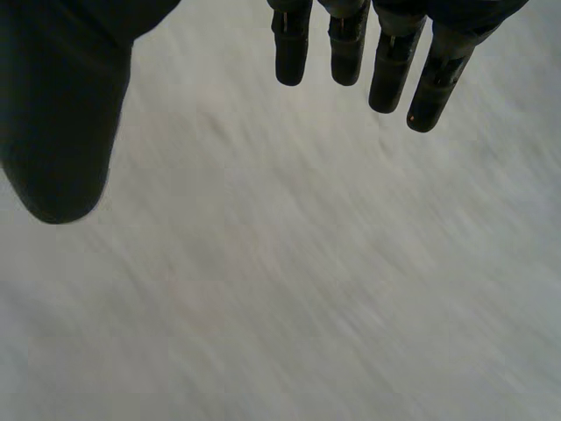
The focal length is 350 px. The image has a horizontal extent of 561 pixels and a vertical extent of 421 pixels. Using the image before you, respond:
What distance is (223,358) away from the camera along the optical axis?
58.3cm

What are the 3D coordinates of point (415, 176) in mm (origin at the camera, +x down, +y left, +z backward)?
(-62, -277, -694)

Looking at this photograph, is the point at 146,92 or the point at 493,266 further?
the point at 493,266

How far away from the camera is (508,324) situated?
741 mm

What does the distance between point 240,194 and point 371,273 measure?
293 millimetres

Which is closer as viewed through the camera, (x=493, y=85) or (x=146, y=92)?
(x=146, y=92)

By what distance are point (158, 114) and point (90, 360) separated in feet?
1.339

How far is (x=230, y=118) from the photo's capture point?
614 millimetres

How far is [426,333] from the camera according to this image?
0.687 meters

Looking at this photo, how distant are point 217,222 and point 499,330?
63.8cm

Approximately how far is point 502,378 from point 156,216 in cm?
77.9

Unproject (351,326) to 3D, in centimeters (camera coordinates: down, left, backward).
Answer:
(22.4, -14.0, -64.8)

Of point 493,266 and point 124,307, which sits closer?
point 124,307

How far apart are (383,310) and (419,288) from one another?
0.091 metres

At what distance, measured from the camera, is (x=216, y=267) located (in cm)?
59.0

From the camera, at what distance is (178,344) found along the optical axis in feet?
1.855

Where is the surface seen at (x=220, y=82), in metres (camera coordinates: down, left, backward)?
(-0.224, 0.102, -0.615)

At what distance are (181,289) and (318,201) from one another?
28.9cm

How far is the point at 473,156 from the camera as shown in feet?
2.397

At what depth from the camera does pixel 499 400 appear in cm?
72.0

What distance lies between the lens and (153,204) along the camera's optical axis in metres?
0.571
